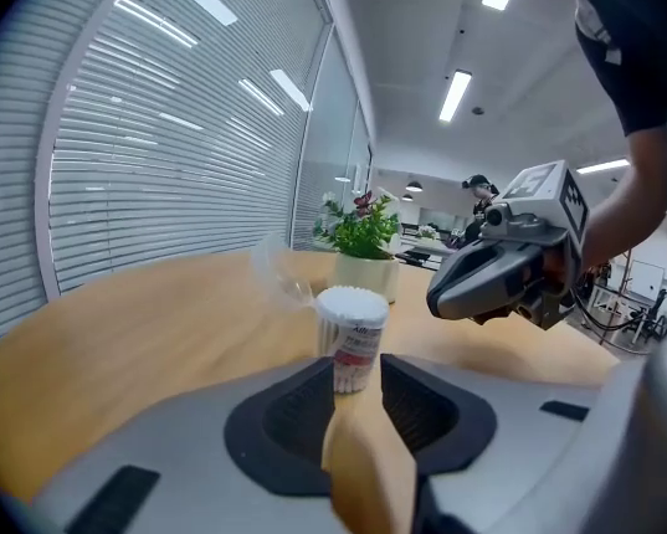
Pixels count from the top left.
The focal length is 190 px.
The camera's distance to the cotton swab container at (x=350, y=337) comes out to 13 cm.
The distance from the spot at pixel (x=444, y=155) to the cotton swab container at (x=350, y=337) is 459 cm.
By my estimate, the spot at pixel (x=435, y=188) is 431 cm from the camera.
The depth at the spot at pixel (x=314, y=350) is 19 cm.
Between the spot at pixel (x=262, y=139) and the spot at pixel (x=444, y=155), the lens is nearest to the spot at pixel (x=262, y=139).
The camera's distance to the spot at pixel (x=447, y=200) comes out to 432 cm.
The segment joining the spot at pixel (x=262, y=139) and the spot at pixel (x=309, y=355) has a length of 92 cm.
